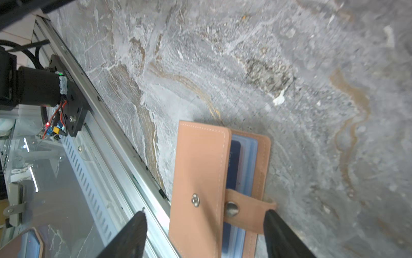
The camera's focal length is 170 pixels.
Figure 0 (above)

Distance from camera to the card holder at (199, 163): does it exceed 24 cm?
no
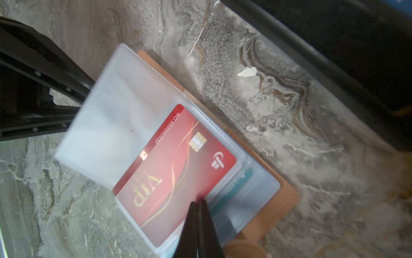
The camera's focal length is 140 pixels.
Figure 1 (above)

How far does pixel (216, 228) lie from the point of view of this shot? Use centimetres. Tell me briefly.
About 9.3 cm from the camera.
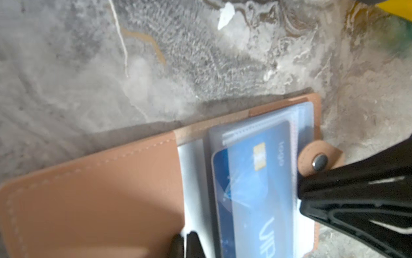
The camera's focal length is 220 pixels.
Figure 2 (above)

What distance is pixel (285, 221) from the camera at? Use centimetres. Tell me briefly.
Close to 12.9 cm.
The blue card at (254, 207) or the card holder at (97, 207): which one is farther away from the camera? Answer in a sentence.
The blue card, it's more distant.
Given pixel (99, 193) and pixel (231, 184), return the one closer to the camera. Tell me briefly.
Pixel (99, 193).
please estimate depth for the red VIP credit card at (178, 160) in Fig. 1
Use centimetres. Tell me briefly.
10.0 cm, roughly.
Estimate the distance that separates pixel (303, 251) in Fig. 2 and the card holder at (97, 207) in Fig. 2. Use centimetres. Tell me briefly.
About 13.3 cm apart.
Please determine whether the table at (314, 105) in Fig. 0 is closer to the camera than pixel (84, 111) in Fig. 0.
yes
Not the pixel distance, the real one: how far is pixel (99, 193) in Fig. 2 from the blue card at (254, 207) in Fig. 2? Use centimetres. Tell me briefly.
7.2 cm or so.
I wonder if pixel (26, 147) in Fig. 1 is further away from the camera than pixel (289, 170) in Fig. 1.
yes
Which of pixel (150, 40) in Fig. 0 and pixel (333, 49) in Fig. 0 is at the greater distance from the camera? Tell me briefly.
Farther: pixel (150, 40) in Fig. 0
